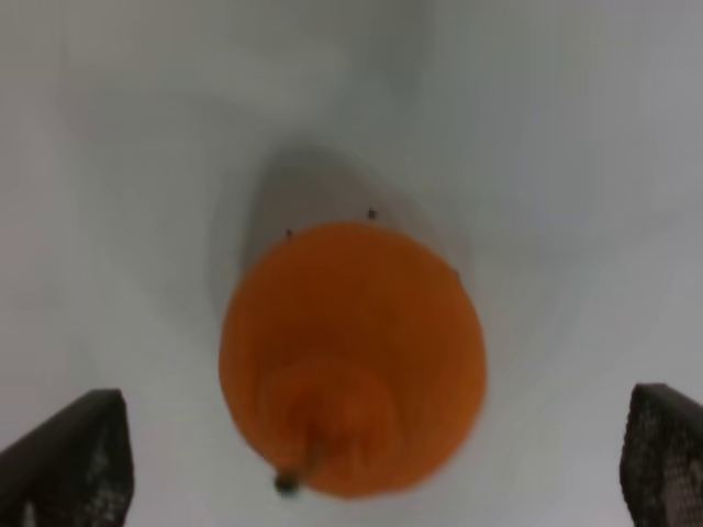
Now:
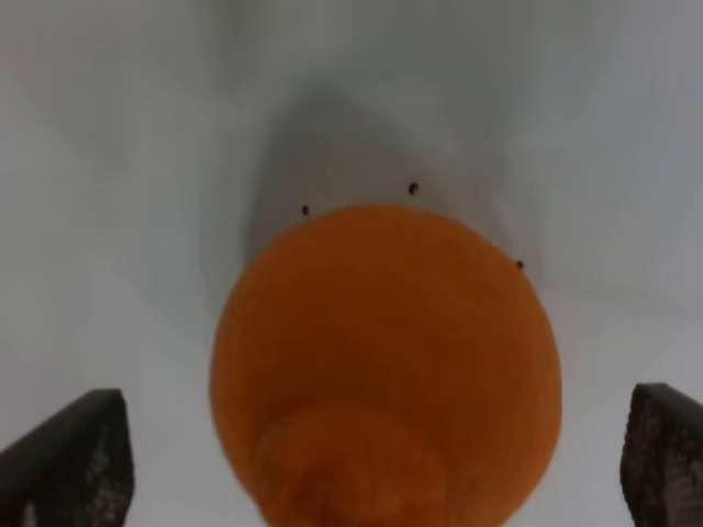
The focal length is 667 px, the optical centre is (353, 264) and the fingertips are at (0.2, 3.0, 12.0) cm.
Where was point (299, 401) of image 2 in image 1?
[290, 356]
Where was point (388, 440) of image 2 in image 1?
[355, 381]
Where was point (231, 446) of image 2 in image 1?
[236, 402]
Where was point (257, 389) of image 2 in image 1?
[258, 353]
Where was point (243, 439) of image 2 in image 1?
[247, 390]
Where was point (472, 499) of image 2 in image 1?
[417, 427]
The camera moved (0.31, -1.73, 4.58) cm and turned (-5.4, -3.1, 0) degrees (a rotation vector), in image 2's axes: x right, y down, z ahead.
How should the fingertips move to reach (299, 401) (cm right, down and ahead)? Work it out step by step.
Match in image 1: (290, 356)
Lens distortion: small
Without the rotation = (290, 356) rotated by (5.4, 3.1, 0) degrees = (327, 292)
Shift in y = 292 − 401 = -109 px
Pixels from centre = 292 − 264 = 28 px
Depth = (focal length × move down − pixels from centre × move ahead) ÷ shift = (667 × (-1.73) − 28 × 4.58) ÷ (-109) = (-1153.91 − 128.24) ÷ (-109) = -1282.15 ÷ (-109) = 11.8 cm
Right of the camera = (x − centre x) × depth ÷ focal length = (299 − 353) × 11.8 ÷ 667 = -1.0 cm
Down from the camera = (y − centre y) × depth ÷ focal length = (401 − 264) × 11.8 ÷ 667 = 2.4 cm
Offset = (right, down, depth) − fingertips = (-1.0, 2.4, 11.8) − (0.2, 3.0, 12.0) = (-1.2, -0.6, -0.2) cm
Between the fingers? yes
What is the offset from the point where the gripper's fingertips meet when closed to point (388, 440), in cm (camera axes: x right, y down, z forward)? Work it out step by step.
Match in image 1: (355, 381)
Lens distortion: small
Without the rotation = (355, 381) rotated by (5.4, 3.1, 0) degrees = (391, 317)
Shift in y = 317 − 440 = -123 px
Pixels from centre = 317 − 264 = 53 px
Depth = (focal length × move down − pixels from centre × move ahead) ÷ shift = (667 × (-1.73) − 53 × 4.58) ÷ (-123) = (-1153.91 − 242.74) ÷ (-123) = -1396.65 ÷ (-123) = 11.4 cm
Right of the camera = (x − centre x) × depth ÷ focal length = (388 − 353) × 11.4 ÷ 667 = 0.6 cm
Down from the camera = (y − centre y) × depth ÷ focal length = (440 − 264) × 11.4 ÷ 667 = 3.0 cm
Offset = (right, down, depth) − fingertips = (0.6, 3.0, 11.4) − (0.2, 3.0, 12.0) = (0.4, 0.0, -0.6) cm
Between the fingers? yes
